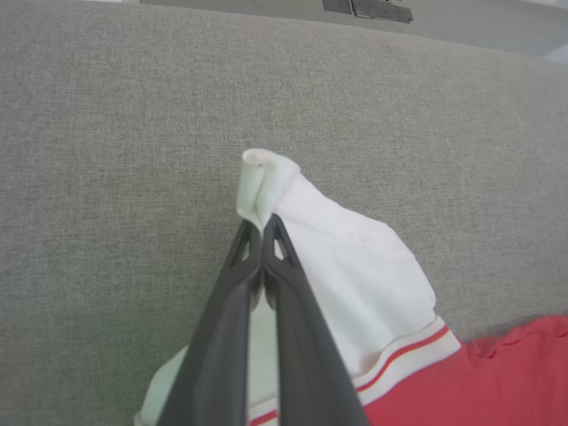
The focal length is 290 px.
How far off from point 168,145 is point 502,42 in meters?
1.10

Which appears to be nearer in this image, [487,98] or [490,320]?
[490,320]

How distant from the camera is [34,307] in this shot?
0.363ft

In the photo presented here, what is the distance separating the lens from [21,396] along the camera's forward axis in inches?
4.11

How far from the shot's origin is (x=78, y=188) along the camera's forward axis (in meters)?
0.12

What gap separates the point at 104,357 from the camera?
0.12 m

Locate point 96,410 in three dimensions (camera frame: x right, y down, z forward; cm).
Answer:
(-7.8, 8.4, 11.3)

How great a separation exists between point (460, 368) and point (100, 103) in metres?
0.24

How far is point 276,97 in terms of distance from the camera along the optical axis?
0.548 ft

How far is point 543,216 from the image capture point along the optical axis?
217mm

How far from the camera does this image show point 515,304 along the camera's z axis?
0.19 m

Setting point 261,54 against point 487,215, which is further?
point 487,215

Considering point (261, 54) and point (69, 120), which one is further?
point (261, 54)

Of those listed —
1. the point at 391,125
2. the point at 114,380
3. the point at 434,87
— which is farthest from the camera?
the point at 434,87

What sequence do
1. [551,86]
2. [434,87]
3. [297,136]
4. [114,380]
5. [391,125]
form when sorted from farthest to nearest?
[551,86], [434,87], [391,125], [297,136], [114,380]

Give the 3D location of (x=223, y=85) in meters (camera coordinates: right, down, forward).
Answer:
(-0.034, -0.073, 0.159)

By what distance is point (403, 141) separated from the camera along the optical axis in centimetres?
19.0

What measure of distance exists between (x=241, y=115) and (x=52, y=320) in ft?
0.44

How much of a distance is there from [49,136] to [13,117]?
0.02 meters

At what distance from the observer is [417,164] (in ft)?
0.62

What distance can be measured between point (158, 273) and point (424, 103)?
20.2 cm

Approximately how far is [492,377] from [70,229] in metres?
0.24

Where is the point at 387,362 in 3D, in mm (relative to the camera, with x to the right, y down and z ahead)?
(52, 76, 154)
